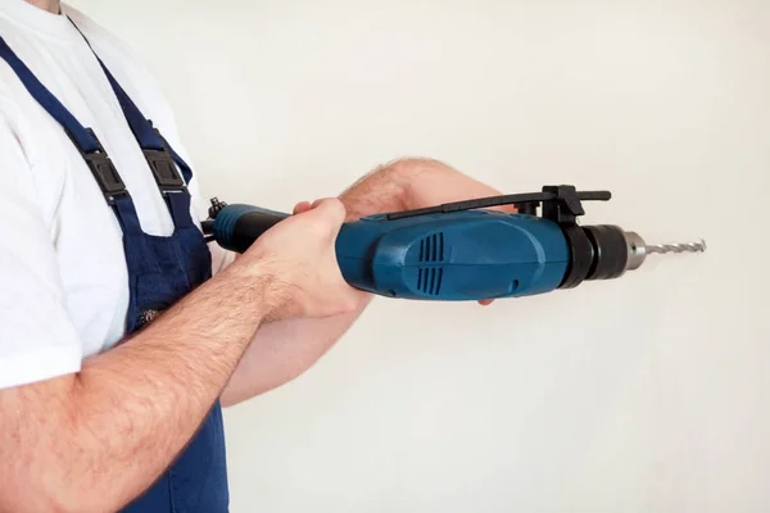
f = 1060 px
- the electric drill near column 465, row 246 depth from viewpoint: 962 mm
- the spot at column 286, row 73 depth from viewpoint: 1368 mm
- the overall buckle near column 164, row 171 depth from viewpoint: 1052 mm
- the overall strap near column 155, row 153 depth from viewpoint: 1056 mm
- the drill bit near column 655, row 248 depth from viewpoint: 1082 mm
